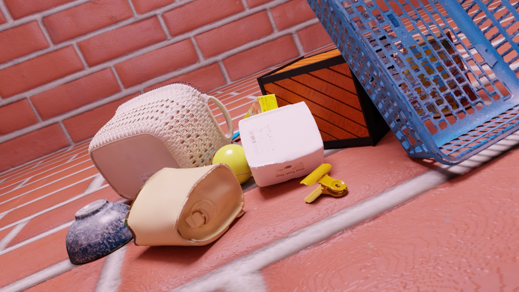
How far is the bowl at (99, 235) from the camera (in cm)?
55.7
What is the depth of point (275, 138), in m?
0.501
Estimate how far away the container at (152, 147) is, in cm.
68.1
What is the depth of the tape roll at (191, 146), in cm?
83.9
